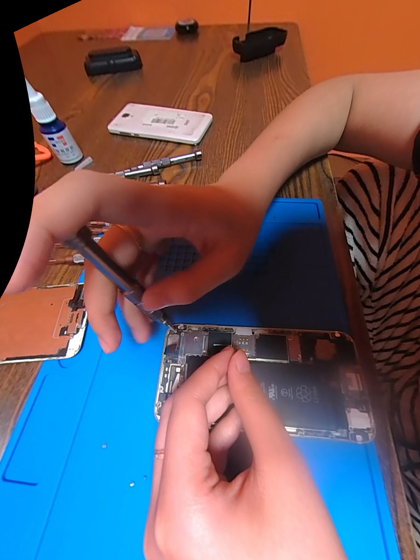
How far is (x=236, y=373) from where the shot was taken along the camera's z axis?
0.12 m

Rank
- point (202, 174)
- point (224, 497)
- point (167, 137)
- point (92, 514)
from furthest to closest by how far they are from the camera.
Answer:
point (167, 137), point (202, 174), point (92, 514), point (224, 497)

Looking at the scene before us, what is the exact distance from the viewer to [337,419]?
0.13 meters

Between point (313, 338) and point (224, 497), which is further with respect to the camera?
point (313, 338)

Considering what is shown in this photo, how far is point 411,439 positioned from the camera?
11.16 inches

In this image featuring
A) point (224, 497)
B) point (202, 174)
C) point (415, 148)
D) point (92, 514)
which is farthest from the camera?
point (202, 174)

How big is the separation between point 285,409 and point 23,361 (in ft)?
0.63

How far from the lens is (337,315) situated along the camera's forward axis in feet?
0.56

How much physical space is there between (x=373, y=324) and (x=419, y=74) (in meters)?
0.30

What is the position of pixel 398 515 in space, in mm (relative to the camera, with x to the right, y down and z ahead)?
(103, 128, 117)

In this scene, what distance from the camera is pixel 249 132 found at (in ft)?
1.00

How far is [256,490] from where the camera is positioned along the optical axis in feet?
0.28

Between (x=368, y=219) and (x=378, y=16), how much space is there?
0.703 ft

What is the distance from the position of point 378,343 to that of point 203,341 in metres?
0.34

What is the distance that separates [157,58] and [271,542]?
66.6cm

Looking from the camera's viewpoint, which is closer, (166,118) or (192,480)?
(192,480)

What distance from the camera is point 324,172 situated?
0.26m

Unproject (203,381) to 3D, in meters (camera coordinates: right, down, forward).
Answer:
(-0.003, 0.052, 0.109)

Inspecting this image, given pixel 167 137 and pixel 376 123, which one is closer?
pixel 376 123

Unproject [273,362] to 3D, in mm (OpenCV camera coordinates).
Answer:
(45, 58, 150)

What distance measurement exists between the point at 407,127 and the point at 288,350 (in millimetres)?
217

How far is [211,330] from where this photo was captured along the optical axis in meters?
0.16

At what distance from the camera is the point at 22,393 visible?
0.16 m
